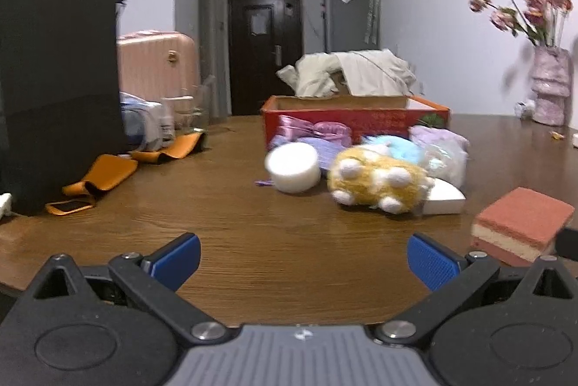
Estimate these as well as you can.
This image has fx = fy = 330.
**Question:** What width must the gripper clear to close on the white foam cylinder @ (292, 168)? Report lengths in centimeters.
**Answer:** Approximately 5.8 cm.

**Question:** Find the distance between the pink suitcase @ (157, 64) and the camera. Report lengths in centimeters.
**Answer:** Somewhere near 70.0 cm.

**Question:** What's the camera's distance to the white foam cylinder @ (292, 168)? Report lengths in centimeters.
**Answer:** It's 36.8 cm away.

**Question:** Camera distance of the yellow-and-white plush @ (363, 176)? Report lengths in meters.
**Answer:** That's 0.317 m.

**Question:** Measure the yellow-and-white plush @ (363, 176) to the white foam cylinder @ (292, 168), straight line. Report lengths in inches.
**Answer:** Looks like 3.4 in.

